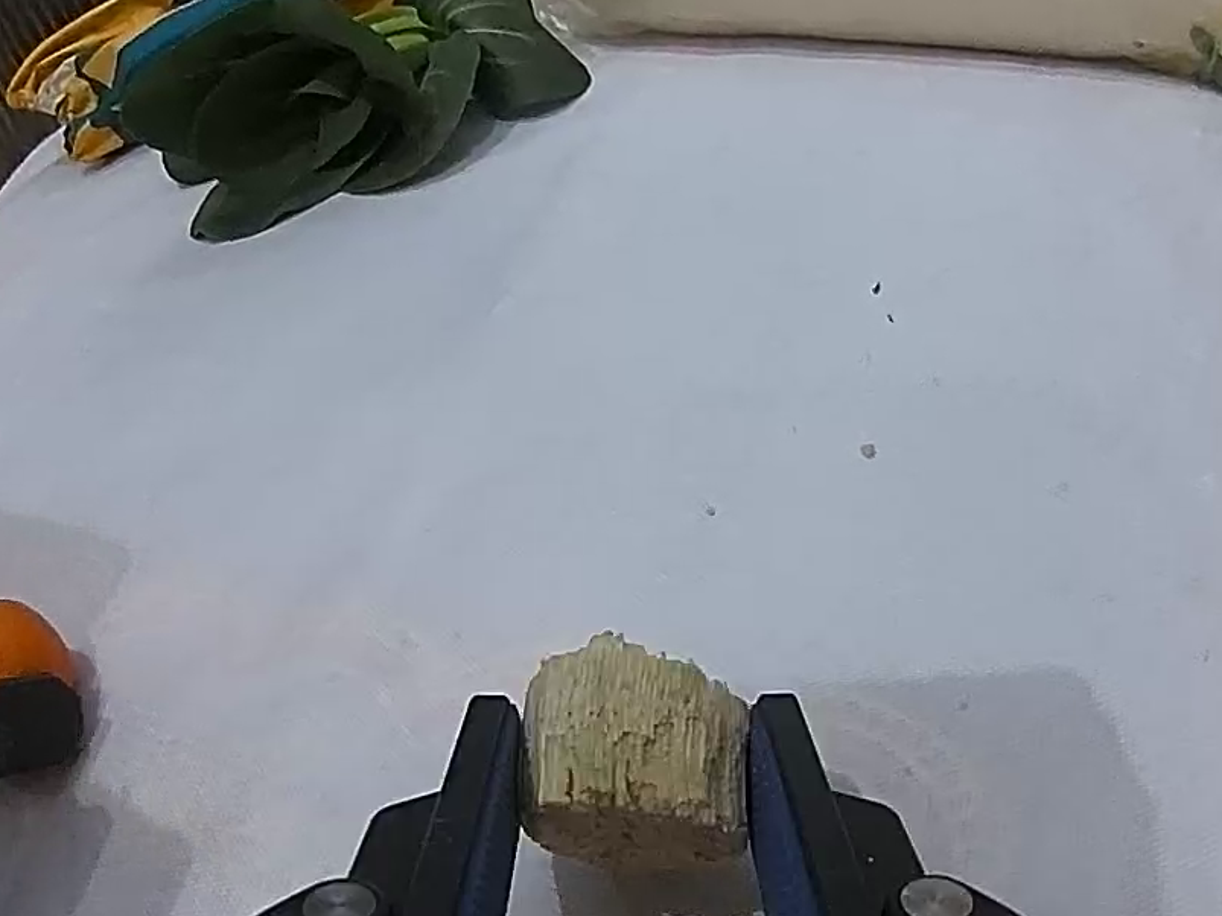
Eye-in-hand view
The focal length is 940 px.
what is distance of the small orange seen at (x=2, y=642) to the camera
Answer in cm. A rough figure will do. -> It's roughly 16 cm from the lens.
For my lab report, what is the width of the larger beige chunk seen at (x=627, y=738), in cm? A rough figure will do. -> It's about 3 cm across.
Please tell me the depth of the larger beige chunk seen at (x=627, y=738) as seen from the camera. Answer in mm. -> Looks like 109 mm.
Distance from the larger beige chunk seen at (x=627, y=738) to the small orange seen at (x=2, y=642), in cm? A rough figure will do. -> Around 14 cm, point to point.
